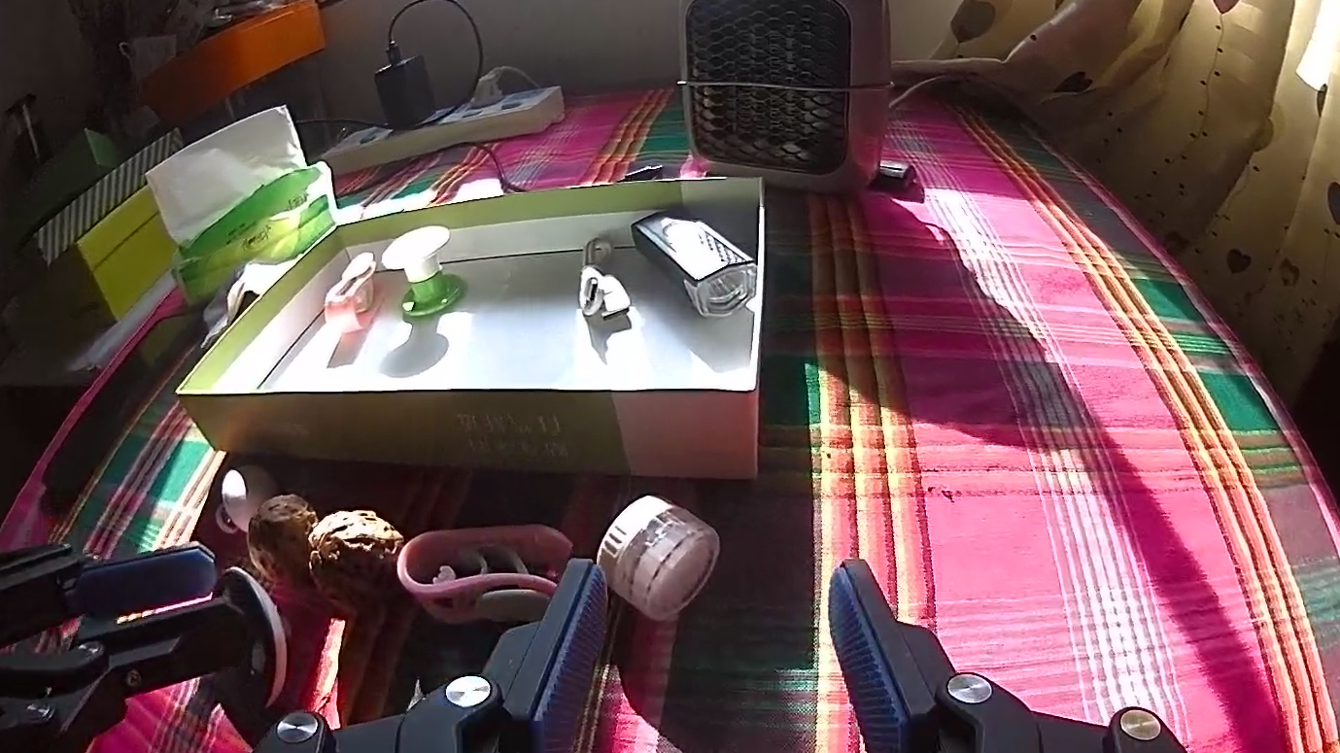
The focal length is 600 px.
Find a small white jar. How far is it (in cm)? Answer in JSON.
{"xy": [659, 556], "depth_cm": 13.6}
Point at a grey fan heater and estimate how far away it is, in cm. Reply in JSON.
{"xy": [782, 75], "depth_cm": 26.9}
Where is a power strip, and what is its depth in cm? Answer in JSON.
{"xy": [464, 114], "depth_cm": 46.5}
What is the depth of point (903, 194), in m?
0.316
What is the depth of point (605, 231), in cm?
27.7
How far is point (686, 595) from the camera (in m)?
0.144
